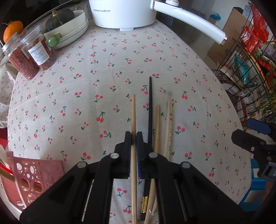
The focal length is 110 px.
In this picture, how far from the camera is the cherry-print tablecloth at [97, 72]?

about 7.6 inches

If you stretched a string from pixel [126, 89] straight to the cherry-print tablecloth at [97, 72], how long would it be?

about 2.8 inches

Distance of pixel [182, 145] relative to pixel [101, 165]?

about 5.0 inches

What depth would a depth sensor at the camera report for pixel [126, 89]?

about 7.1 inches

